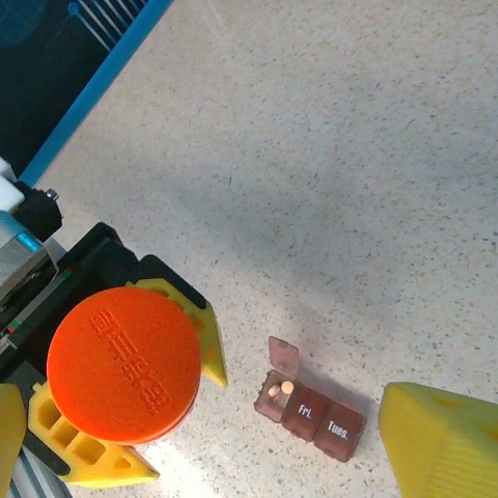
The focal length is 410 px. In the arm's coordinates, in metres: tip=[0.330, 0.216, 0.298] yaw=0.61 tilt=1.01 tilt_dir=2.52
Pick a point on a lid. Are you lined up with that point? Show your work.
Lid: at (125, 355)
Spot straight below the gripper: (369, 439)
Gap right in the picture ≈ -0.035 m
Gap up in the picture ≈ 0.018 m
Picture right, in the arm's axes = (cos(yaw), sin(yaw)) = (cos(0.61), sin(0.61)) = (0.820, 0.573)
Picture up, in the arm's axes = (-sin(yaw), cos(yaw)) = (-0.573, 0.820)
Move = gap right × picture right + gap up × picture up = -0.035 × (0.820, 0.573) + 0.018 × (-0.573, 0.820) = (-0.039, -0.005) m
New position = tip + move = (0.330, 0.216) + (-0.039, -0.005) = (0.291, 0.211) m
Distance to move = √((-0.039)² + (-0.005)²) = 0.039 m
Lined up (within 0.02 m)? 0.039 ≥ 0.02, so no
